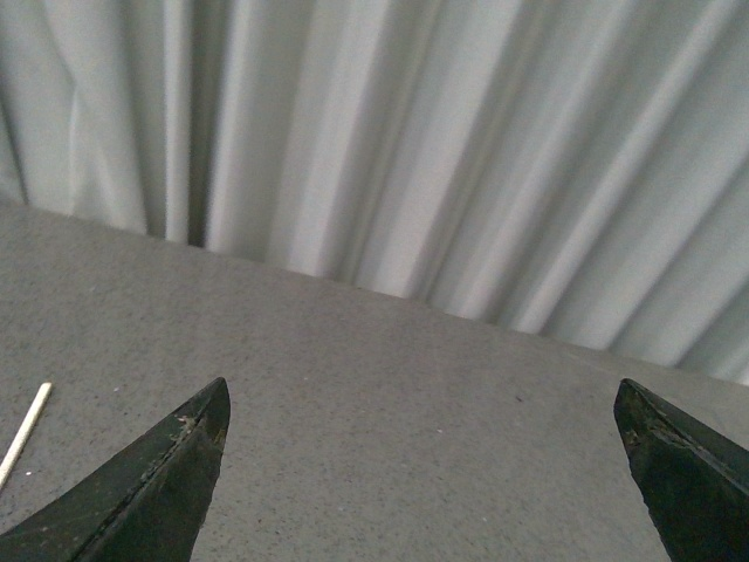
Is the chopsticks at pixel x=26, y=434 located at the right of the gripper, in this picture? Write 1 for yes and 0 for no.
0
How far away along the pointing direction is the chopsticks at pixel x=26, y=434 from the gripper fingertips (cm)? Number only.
17.5
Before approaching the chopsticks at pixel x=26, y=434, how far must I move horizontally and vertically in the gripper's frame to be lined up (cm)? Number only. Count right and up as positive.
-27.9, -20.9
